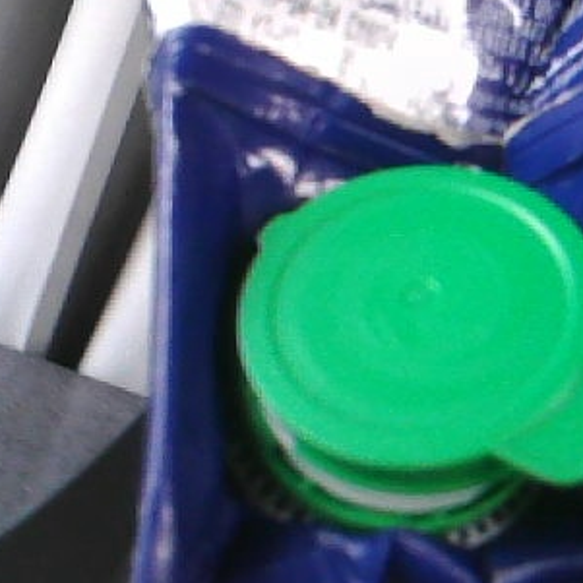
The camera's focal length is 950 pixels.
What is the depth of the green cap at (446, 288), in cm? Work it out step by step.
Real span ≈ 2.7 cm
Opposite edges: (428, 168), (478, 495)
Span in pixels = √((478 − 428)² + (495 − 168)²) = 331 px
Distance = focal length × real span ÷ span in pixels = 950 × 2.7 ÷ 331 = 7.7 cm
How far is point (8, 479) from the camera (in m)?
0.521
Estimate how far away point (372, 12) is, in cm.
9.2
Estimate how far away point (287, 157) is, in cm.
8.6
